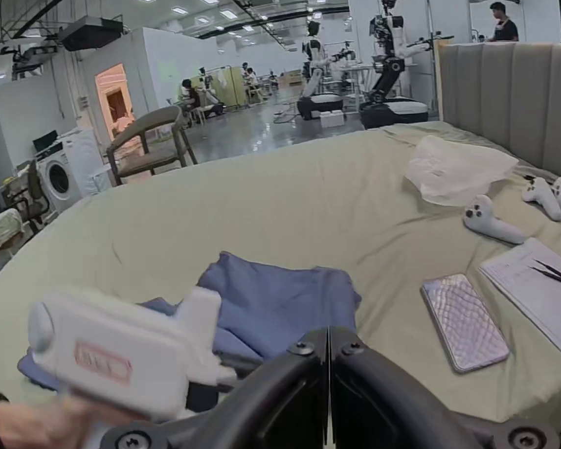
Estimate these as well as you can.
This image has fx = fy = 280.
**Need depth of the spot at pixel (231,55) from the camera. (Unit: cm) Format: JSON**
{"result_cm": 698.2}

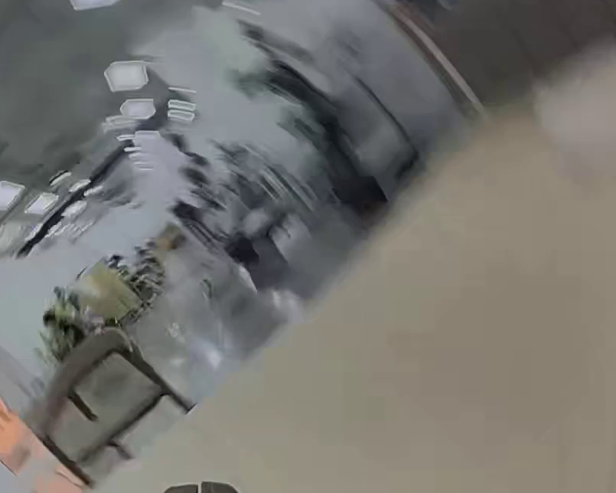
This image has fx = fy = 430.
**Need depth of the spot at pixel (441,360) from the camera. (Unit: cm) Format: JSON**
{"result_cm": 76.3}

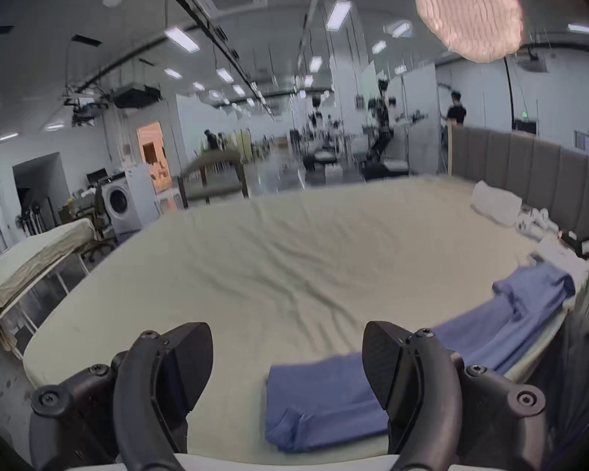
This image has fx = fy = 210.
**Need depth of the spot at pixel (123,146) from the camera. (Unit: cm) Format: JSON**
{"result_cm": 544.4}

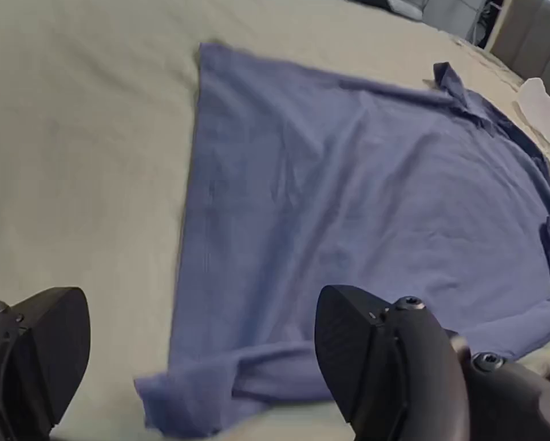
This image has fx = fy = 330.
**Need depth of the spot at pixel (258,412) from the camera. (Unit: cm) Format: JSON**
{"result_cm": 19.0}

